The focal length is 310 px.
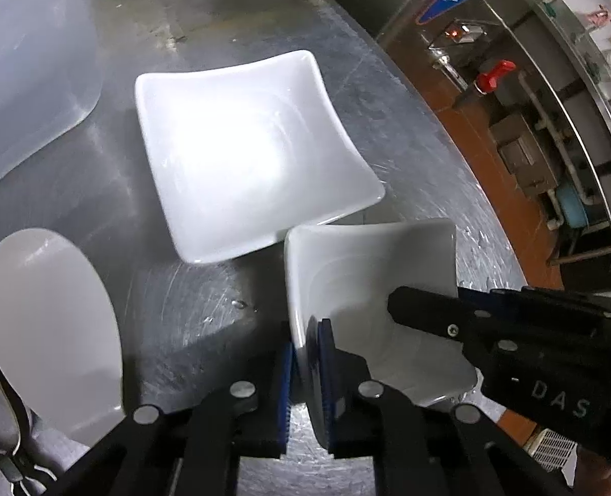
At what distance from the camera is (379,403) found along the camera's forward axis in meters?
0.072

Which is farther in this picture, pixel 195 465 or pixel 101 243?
pixel 101 243

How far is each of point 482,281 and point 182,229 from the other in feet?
0.624

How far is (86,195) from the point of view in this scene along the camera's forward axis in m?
0.119

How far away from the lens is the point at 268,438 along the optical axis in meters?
0.064

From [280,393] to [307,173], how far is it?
0.112 meters

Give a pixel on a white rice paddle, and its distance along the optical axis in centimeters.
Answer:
(47, 325), 10.6 centimeters

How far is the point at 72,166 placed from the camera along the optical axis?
11.8 centimetres

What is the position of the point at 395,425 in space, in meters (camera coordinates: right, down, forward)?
(0.021, 0.042, 0.063)

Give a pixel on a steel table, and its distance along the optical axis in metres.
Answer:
(214, 314), 0.136 metres

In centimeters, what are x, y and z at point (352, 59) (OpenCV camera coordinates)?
(3.4, -13.9, 19.8)

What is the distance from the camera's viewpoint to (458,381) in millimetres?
123

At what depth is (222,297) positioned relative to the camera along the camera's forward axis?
0.139 m

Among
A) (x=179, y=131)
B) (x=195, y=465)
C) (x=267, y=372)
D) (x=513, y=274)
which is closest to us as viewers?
(x=195, y=465)

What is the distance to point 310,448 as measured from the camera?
13.5 cm

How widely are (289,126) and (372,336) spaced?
0.116 metres

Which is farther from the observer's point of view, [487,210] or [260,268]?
[487,210]

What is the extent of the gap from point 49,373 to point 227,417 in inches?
4.26

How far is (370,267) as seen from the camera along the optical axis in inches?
5.86
